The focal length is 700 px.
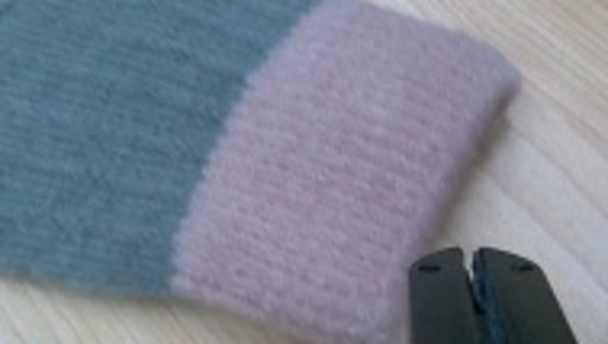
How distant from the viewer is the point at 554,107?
17.3 cm

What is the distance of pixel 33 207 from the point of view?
0.583 ft

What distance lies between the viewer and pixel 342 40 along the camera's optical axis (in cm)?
18.1

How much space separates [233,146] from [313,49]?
0.105ft

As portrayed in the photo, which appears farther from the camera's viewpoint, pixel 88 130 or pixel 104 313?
pixel 88 130

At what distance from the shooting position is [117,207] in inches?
6.89

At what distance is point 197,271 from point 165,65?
0.189 ft

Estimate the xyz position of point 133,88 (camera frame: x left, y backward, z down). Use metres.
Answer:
(0.042, -0.189, -0.020)

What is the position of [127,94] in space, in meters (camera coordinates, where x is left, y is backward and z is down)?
(0.043, -0.188, -0.019)

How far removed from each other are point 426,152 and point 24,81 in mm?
104

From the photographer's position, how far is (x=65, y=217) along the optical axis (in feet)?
0.577

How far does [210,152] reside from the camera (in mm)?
176

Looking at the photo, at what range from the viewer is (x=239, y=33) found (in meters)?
0.191

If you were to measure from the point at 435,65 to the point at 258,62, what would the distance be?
45 mm

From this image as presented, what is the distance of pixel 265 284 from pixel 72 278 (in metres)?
0.045

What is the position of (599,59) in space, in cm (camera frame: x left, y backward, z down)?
(-7.7, -17.7, -3.0)

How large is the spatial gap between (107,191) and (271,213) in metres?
0.041

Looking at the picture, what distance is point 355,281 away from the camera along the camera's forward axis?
15.3cm

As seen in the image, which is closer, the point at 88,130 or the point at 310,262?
the point at 310,262

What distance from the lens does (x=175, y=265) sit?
16.5 centimetres
